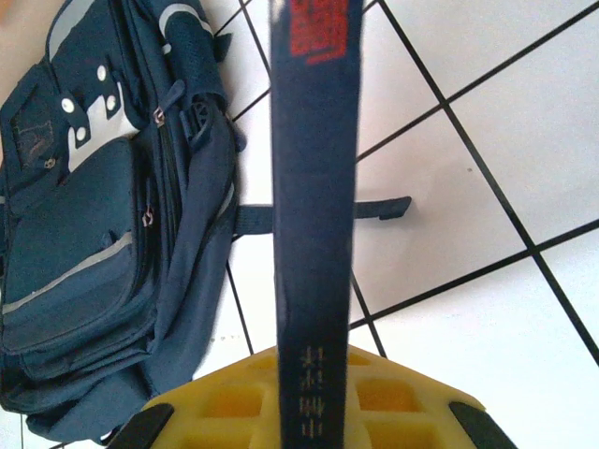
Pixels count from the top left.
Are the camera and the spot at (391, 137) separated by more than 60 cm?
No
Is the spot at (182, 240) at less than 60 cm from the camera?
Yes
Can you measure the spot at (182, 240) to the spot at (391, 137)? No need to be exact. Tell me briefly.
Estimated: 17 cm.
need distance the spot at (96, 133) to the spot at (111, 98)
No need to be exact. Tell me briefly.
Around 4 cm, point to point.
